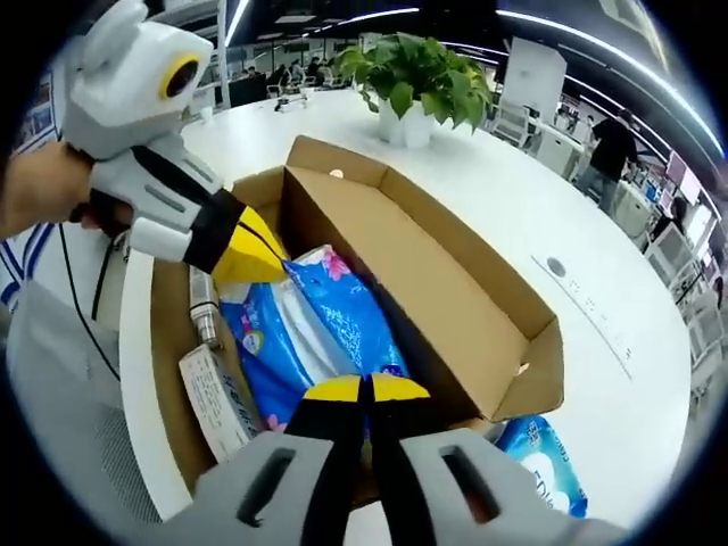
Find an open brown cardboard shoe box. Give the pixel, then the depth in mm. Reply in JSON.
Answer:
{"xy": [455, 296], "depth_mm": 186}

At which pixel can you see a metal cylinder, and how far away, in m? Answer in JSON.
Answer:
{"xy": [203, 307], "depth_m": 0.186}

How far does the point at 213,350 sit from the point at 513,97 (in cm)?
586.8

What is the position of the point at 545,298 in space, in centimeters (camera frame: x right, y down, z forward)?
(24.0, 4.0, 25.1)

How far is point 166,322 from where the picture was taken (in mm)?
132

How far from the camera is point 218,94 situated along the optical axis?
146.7 centimetres

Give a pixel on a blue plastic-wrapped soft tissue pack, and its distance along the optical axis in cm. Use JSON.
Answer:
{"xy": [307, 330], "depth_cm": 12.6}

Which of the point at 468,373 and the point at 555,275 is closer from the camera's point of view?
the point at 468,373

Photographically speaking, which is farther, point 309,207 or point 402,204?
point 402,204

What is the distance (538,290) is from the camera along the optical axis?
26.0cm

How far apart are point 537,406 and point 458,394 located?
0.143ft

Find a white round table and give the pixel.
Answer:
[592, 239]

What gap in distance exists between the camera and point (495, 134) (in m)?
2.49

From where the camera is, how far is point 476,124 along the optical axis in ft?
1.37

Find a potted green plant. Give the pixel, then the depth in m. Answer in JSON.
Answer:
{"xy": [421, 80], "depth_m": 0.370}

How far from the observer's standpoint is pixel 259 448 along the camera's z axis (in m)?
0.05

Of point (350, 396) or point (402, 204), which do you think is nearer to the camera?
point (350, 396)

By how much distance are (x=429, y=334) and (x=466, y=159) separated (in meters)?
0.55

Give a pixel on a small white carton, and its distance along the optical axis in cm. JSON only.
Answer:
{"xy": [214, 398], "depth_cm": 10.9}

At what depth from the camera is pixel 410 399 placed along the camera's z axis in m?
0.08

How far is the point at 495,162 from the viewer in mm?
552

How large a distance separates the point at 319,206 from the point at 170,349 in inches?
6.47

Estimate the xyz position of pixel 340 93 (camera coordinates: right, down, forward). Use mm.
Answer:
(-152, -1101, 1211)
